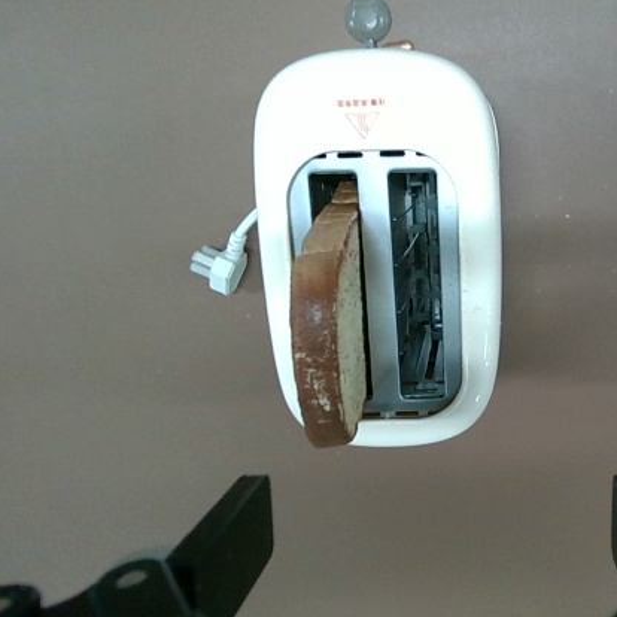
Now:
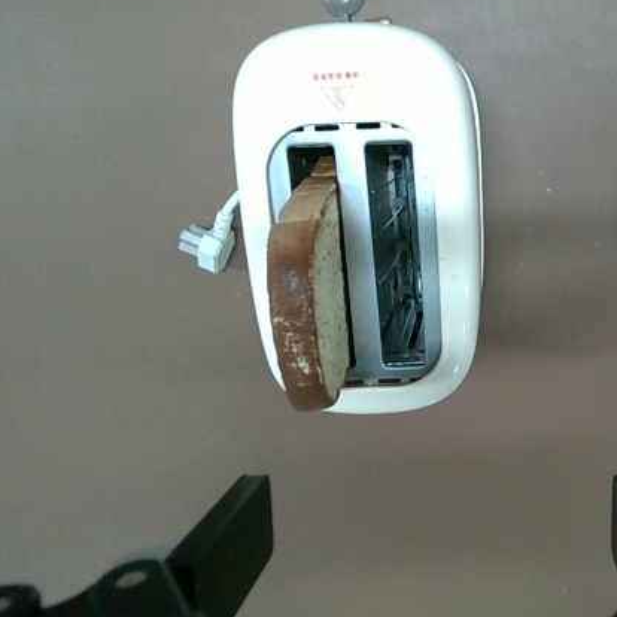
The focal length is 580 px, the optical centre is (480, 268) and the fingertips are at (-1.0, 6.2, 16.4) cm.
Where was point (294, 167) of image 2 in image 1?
[314, 193]
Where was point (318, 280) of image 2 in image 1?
[340, 314]
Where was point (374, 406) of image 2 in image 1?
[391, 438]
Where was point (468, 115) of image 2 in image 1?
[492, 143]
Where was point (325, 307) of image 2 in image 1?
[346, 340]
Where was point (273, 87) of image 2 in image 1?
[297, 112]
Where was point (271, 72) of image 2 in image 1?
[296, 97]
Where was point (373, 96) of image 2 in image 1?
[398, 123]
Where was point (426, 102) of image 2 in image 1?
[452, 130]
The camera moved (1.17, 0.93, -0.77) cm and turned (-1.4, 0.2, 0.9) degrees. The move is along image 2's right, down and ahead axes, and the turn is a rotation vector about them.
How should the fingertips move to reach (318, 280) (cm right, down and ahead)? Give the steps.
Match in image 1: (340, 314)
Lens distortion: small
With the camera's turn undone = (340, 314) rotated by (1.4, -0.2, -0.9) degrees = (339, 302)
Shift in y = 302 − 280 = 22 px
Pixels from centre = 302 − 268 = 34 px
Depth = (focal length × move down − pixels from centre × move ahead) / shift = (580 × 0.93 − 34 × (-0.77)) / 22 = (539.4 − (-26.18)) / 22 = 565.58 / 22 = 25.7 cm
Right of the camera = (x − centre x) × depth / focal length = (318 − 480) × 25.7 / 580 = -7.2 cm
Down from the camera = (y − centre y) × depth / focal length = (280 − 268) × 25.7 / 580 = 0.5 cm
From the fingertips = (right, down, depth) − fingertips = (-7.2, 0.5, 25.7) − (-1.0, 6.2, 16.4) = (-6.2, -5.7, 9.3) cm
If I closed now, would that point be between the fingertips? no
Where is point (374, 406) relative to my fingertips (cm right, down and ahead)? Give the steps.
Match in image 1: (391, 438)
Lens distortion: small
With the camera's turn undone = (391, 438) rotated by (1.4, -0.2, -0.9) degrees = (392, 424)
Shift in x = 392 − 374 = 18 px
Pixels from centre = 392 − 480 = -88 px
Depth = (focal length × move right − pixels from centre × move ahead) / shift = (580 × 1.17 − (-88) × (-0.77)) / 18 = (678.6 − 67.76) / 18 = 610.84 / 18 = 33.9 cm
Right of the camera = (x − centre x) × depth / focal length = (374 − 480) × 33.9 / 580 = -6.2 cm
Down from the camera = (y − centre y) × depth / focal length = (406 − 268) × 33.9 / 580 = 8.1 cm
From the fingertips = (right, down, depth) − fingertips = (-6.2, 8.1, 33.9) − (-1.0, 6.2, 16.4) = (-5.2, 1.9, 17.5) cm
If I closed now, would that point be between the fingertips? no
